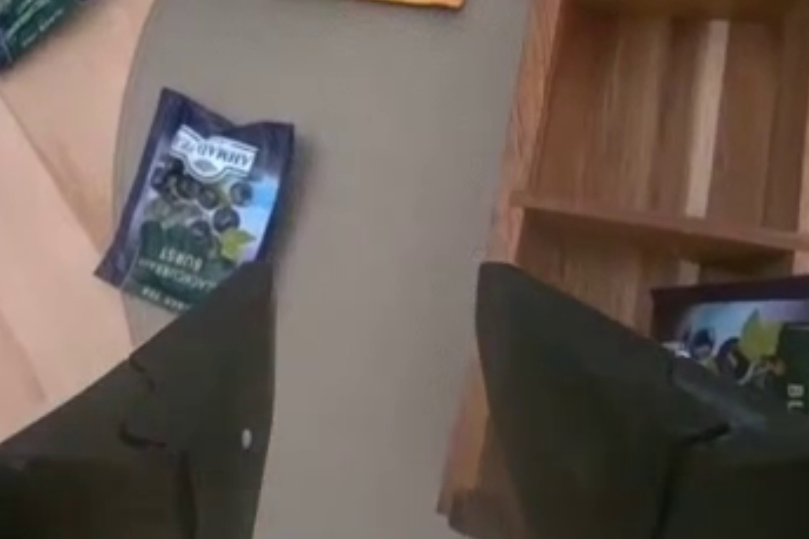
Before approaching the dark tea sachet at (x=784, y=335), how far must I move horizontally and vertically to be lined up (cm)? right by 9.3 centimeters; down by 3.7 centimeters
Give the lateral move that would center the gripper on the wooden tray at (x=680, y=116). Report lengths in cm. right by 10.2 centimeters
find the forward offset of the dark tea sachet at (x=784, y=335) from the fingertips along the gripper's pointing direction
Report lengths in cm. 4.6 centimeters
